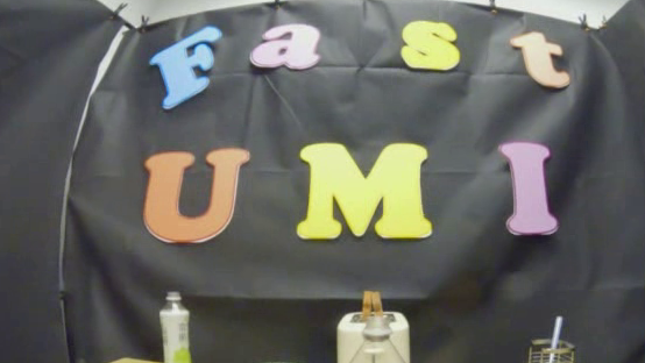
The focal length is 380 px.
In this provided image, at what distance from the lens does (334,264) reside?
2.939ft

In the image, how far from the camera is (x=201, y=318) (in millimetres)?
860

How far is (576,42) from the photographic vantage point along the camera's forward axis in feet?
3.50

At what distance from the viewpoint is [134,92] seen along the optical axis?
111.7cm

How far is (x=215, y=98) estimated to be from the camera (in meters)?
1.10

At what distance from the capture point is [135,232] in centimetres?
94.2

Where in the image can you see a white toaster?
(346, 348)

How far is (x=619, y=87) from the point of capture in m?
0.96

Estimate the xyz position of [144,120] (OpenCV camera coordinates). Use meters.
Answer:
(-0.558, -0.252, 1.082)

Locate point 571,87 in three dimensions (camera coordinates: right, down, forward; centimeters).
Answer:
(77.3, -41.3, 100.2)

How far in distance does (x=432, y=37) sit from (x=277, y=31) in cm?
49.2

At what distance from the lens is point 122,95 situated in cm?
110.0

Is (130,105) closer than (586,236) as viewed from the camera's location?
No

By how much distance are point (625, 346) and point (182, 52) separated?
5.699ft

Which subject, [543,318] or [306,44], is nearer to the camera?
[543,318]

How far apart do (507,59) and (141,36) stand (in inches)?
50.89

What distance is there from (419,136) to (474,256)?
1.307 feet

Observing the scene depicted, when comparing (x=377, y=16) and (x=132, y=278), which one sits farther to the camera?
(x=377, y=16)
